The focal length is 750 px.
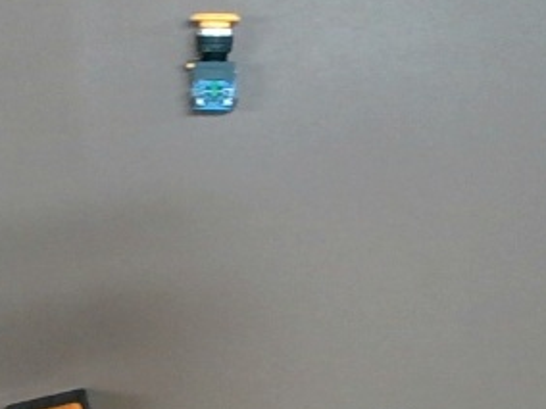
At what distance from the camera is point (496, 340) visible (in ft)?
2.141

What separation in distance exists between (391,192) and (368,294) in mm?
88

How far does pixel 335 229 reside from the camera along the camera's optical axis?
0.627m

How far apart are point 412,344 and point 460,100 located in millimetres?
208

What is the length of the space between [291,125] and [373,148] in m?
0.071

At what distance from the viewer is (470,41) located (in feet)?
2.011

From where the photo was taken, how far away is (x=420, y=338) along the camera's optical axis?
2.123 ft

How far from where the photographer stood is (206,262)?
2.044ft

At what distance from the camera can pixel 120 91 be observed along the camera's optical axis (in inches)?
23.48

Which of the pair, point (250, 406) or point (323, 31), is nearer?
point (323, 31)

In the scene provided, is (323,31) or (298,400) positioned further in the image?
(298,400)

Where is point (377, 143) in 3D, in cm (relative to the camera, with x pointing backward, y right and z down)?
(-62.0, 8.5, -5.1)

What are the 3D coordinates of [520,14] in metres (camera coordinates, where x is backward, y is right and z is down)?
(-0.613, 0.199, -0.155)

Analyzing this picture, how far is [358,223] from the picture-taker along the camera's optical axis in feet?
2.061

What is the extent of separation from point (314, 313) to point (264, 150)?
0.473ft

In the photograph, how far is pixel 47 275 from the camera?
24.16 inches

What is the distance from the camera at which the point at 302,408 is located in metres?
0.649

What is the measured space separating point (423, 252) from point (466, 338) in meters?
0.083

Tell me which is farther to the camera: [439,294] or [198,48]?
[439,294]

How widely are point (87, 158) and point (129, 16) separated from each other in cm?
12.1

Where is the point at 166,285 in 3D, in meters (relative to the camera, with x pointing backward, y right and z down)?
(-0.623, -0.090, 0.067)
